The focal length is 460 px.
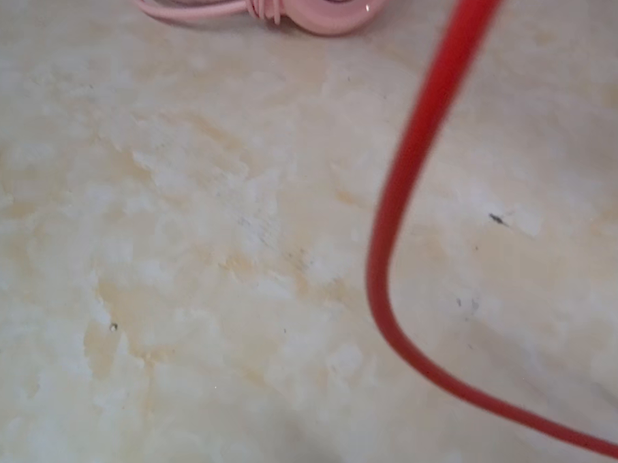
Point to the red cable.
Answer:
[405,169]

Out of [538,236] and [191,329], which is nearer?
[191,329]

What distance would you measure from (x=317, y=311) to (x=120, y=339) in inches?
3.64

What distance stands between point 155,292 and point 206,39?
20.4 centimetres

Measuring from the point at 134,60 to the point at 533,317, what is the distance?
0.996ft

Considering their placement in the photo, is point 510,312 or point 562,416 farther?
point 510,312

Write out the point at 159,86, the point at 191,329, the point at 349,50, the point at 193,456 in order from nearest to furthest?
the point at 193,456, the point at 191,329, the point at 159,86, the point at 349,50

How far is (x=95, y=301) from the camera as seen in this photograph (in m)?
0.227

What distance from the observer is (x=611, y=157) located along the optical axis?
28.3 centimetres

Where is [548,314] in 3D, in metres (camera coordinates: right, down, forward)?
(0.119, 0.039, 0.219)

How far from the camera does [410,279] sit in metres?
0.232

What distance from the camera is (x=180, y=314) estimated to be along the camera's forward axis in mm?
222

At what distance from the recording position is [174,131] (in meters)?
0.298

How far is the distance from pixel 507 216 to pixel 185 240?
178mm

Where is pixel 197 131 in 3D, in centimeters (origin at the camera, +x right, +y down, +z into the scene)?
(-6.9, -5.7, 29.8)

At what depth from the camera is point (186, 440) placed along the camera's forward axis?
0.187 meters

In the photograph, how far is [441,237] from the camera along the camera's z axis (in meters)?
0.248

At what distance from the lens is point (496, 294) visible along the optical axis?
22.7 cm
